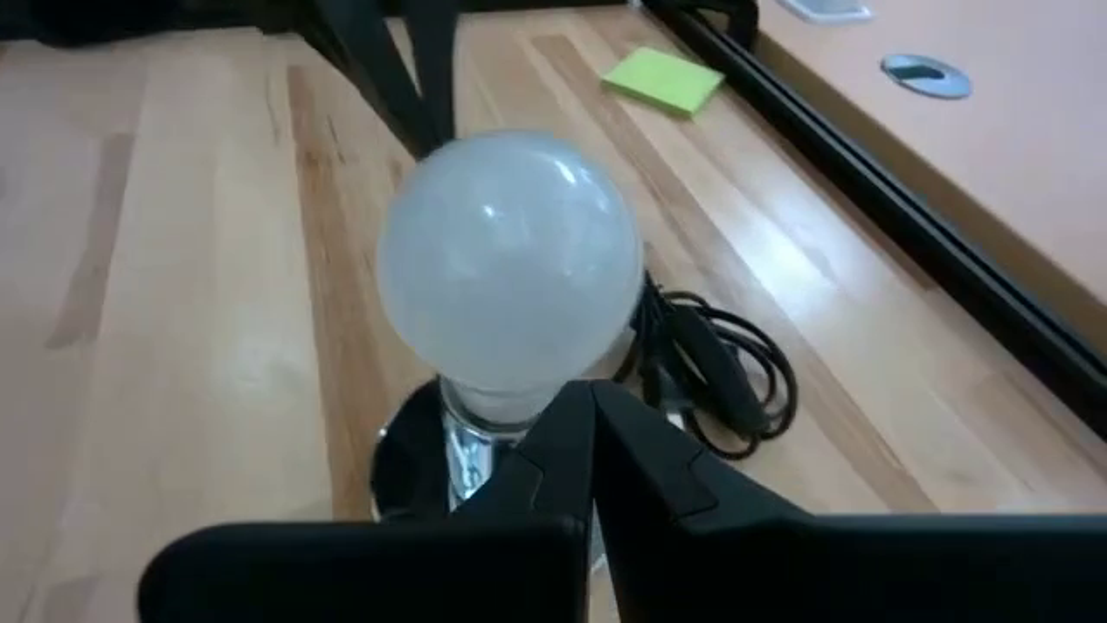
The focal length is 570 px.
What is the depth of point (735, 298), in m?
0.299
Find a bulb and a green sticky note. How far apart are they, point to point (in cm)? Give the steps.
Bulb: pixel (509, 250), depth ~ 12.9 cm
Green sticky note: pixel (654, 77), depth ~ 44.0 cm
Difference in the image plane ~ 19.0 cm
Depth difference = 44.0 - 12.9 = 31.1 cm
Total distance = sqrt(difference in the image plane**2 + depth difference**2) = sqrt(19.0**2 + 31.1**2) = 36.4 cm
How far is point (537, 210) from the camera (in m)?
0.132
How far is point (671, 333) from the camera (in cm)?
25.8
